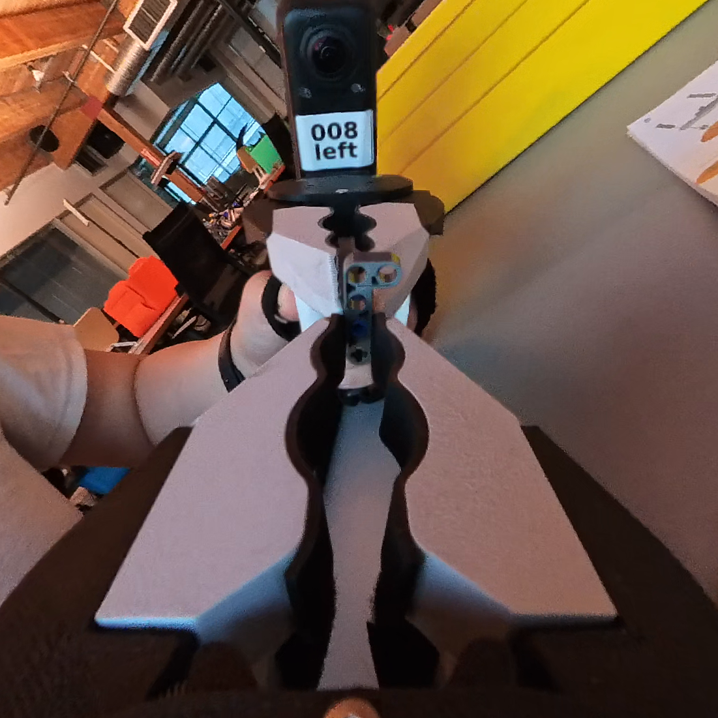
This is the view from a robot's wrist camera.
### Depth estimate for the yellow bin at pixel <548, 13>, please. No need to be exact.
The camera sees the yellow bin at pixel <548, 13> at a depth of 13 inches.

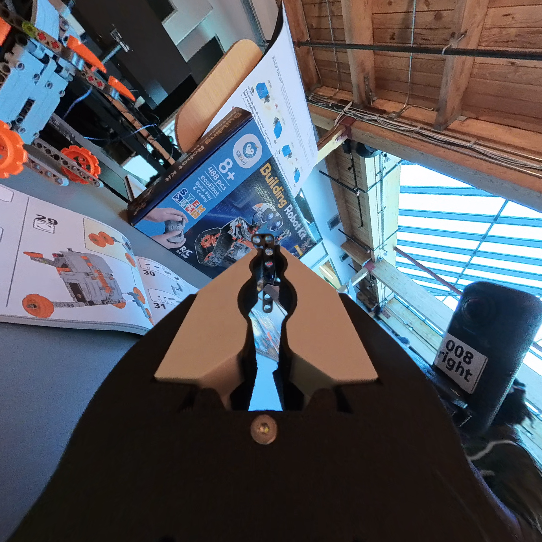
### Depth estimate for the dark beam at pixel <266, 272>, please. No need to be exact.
The camera sees the dark beam at pixel <266, 272> at a depth of 5 inches.

